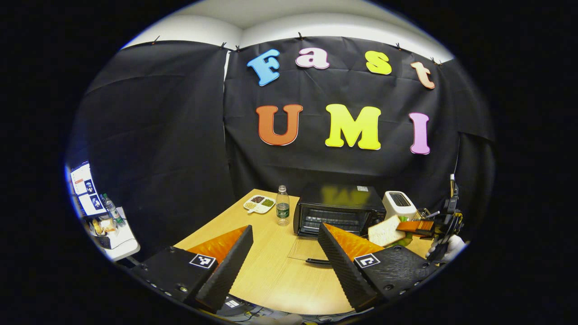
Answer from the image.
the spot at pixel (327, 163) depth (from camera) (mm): 860
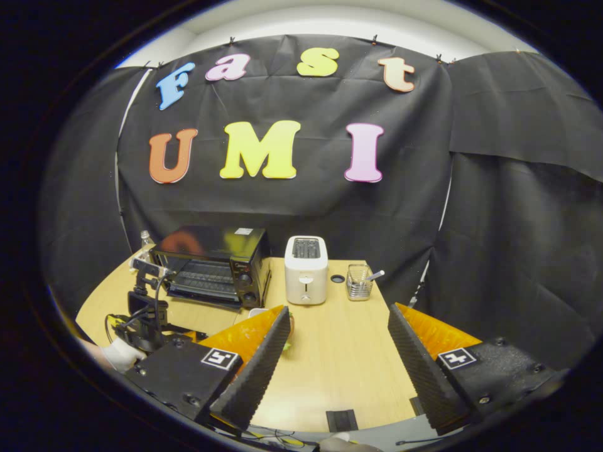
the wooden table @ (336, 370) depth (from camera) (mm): 325
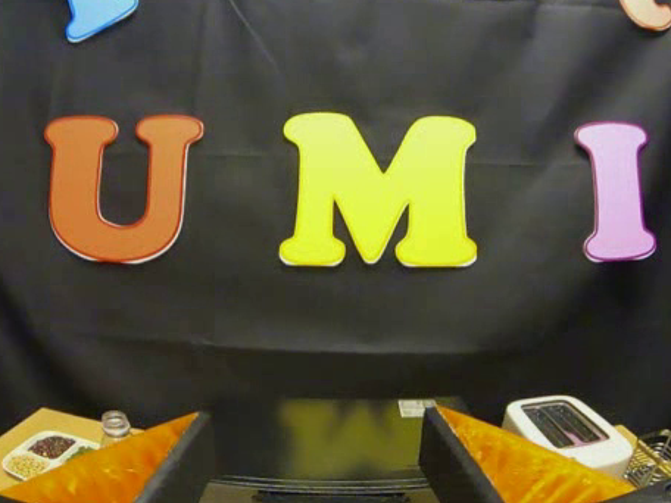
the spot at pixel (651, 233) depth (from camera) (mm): 757
